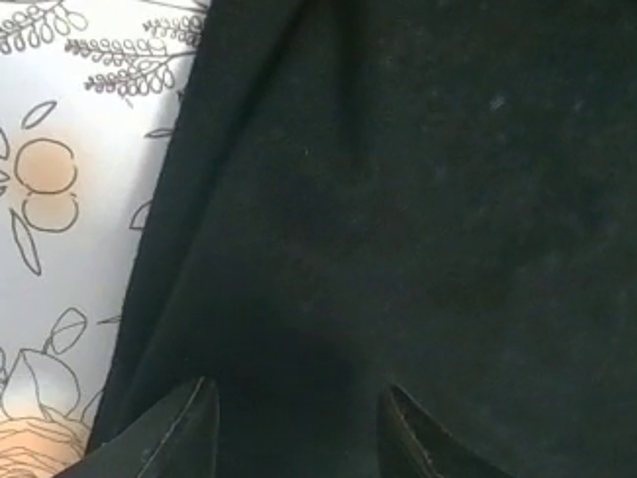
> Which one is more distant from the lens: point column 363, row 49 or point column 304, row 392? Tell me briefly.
My answer is point column 304, row 392.
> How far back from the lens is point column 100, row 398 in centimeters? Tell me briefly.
It's roughly 15.6cm from the lens.
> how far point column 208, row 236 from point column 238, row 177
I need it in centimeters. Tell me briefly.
About 1.3cm, straight-line.
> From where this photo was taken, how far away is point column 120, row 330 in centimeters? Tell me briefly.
That's 15.1cm.
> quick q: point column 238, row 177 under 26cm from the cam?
Yes.
